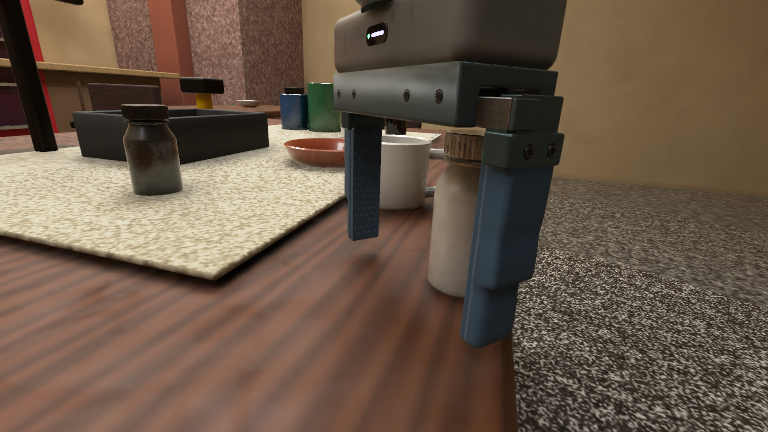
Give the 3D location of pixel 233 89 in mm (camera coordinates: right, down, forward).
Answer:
(-1642, -1381, 3848)

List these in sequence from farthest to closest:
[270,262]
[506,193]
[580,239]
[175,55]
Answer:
[175,55] > [580,239] > [270,262] > [506,193]

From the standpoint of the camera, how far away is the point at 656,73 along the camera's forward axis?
148.88 inches

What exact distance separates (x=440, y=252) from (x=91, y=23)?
5.346 metres

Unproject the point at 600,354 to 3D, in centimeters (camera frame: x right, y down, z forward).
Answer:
(79.5, 50.9, 129.6)

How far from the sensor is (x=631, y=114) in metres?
3.955

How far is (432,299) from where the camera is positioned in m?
0.196

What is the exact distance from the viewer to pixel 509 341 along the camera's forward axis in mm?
175

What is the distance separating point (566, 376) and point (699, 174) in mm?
4131

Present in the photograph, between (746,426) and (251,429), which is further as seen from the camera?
(746,426)

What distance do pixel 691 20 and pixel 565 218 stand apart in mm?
2711

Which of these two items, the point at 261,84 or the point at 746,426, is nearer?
the point at 746,426

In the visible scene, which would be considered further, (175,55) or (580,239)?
(175,55)

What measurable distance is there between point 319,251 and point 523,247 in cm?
15.7

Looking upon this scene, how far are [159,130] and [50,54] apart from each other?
4.780m

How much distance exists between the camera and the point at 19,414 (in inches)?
4.66

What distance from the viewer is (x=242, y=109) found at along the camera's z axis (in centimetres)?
244.7

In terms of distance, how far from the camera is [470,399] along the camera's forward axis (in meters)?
0.132

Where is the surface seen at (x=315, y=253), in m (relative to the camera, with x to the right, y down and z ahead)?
(-0.048, 0.026, 0.247)

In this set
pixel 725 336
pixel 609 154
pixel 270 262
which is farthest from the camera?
pixel 609 154

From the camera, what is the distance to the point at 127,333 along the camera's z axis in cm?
15.9

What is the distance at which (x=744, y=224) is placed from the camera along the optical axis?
285.5 centimetres

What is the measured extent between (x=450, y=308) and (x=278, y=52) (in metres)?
4.767
